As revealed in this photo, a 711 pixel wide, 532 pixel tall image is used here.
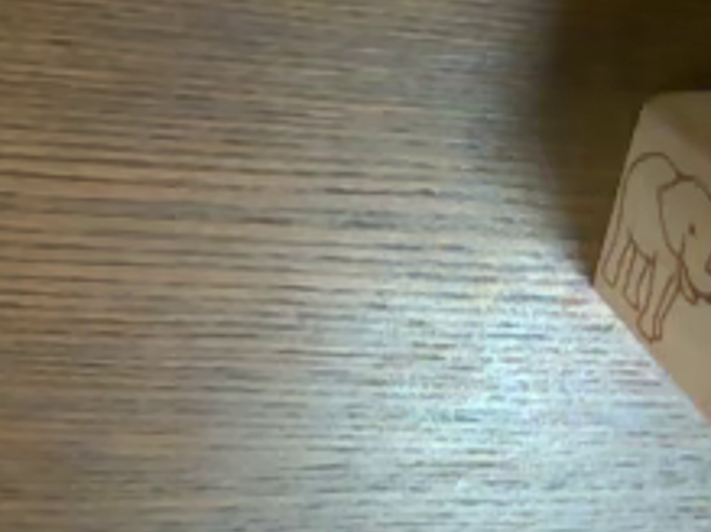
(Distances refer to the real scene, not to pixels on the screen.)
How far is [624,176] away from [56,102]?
74mm

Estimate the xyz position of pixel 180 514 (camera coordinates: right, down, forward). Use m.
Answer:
(-0.026, 0.037, 0.155)

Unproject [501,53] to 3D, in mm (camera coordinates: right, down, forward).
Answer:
(17, -26, 131)

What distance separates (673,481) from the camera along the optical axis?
0.595 feet

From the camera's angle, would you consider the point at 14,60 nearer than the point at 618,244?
Yes

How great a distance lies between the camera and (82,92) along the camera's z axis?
11.7cm

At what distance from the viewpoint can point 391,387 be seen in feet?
0.503

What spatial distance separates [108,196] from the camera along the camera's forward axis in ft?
0.411

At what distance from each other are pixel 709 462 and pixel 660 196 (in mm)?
62

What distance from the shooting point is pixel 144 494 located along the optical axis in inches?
5.94

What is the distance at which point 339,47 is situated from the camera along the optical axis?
0.124 m

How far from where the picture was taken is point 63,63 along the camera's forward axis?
11.5 cm

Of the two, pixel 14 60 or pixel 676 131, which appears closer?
pixel 14 60

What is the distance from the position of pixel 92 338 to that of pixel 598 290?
2.75 inches

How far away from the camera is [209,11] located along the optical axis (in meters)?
0.117

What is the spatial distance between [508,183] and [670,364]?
0.030m

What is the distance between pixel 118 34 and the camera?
0.115m

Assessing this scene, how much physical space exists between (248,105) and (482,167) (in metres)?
0.032

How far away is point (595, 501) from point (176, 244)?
8.7cm

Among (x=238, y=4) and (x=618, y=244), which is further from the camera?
(x=618, y=244)

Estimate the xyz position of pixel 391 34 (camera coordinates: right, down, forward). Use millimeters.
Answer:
(4, -27, 125)
